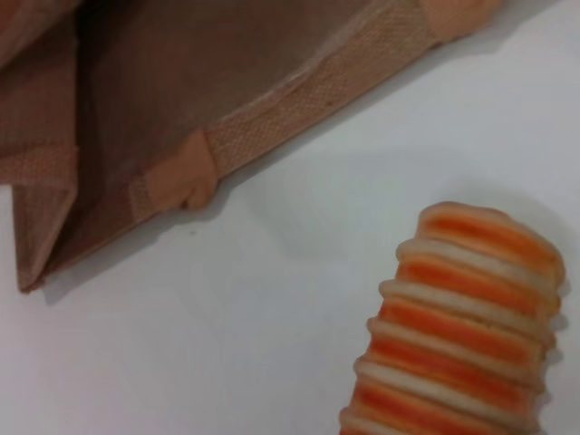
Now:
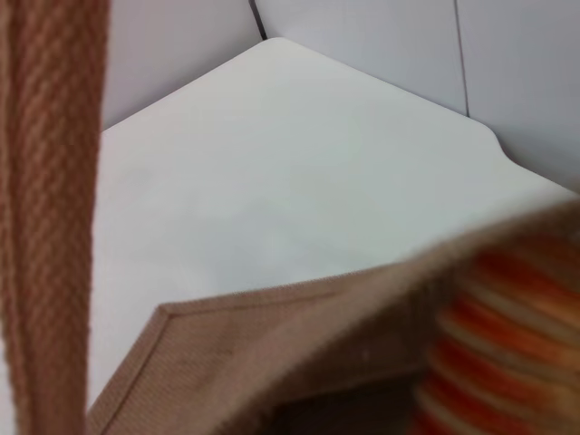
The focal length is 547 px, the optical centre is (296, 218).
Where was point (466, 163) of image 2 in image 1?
out of view
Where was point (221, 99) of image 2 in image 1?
out of view
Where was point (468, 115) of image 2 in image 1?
out of view
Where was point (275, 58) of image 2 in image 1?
out of view
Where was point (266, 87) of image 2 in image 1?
out of view
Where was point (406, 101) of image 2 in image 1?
out of view
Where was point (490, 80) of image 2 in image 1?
out of view
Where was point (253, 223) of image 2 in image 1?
out of view
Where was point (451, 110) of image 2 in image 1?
out of view
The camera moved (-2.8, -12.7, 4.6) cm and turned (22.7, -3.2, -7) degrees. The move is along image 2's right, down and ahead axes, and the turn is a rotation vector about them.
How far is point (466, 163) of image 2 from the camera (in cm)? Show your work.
In image 1: out of view, so can't triangulate
Depth ~ 46.5 cm
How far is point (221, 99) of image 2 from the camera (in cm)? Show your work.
In image 1: out of view, so can't triangulate
Depth ~ 69.7 cm
